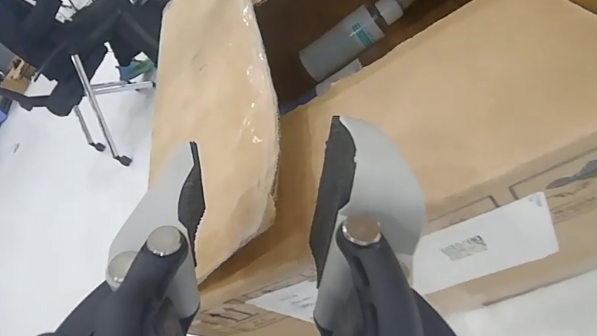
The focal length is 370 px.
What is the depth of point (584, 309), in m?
0.189
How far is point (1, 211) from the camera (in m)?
3.025
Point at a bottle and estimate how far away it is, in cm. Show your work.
Position in the image: (367, 22)
Opposite edges: (352, 12), (375, 43)
Size in pixels = sqrt((375 - 352)**2 + (43 - 12)**2) = 39 px
True size ~ 3.4 cm
Distance = focal length * true size / size in pixels = 370 * 3.4 / 39 = 32.3 cm
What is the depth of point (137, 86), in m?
2.117
